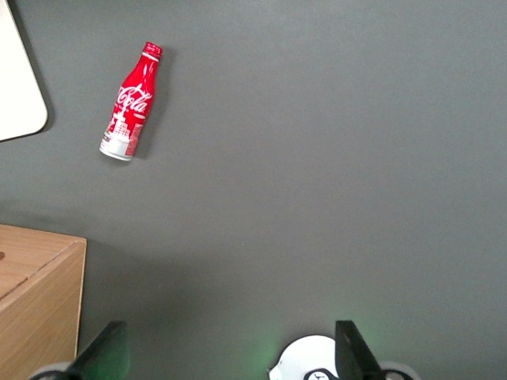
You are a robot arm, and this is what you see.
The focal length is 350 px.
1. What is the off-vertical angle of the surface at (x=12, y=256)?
Approx. 1°
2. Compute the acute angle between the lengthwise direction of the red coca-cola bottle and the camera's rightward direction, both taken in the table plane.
Approx. 65°
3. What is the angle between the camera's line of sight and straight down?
Approx. 13°
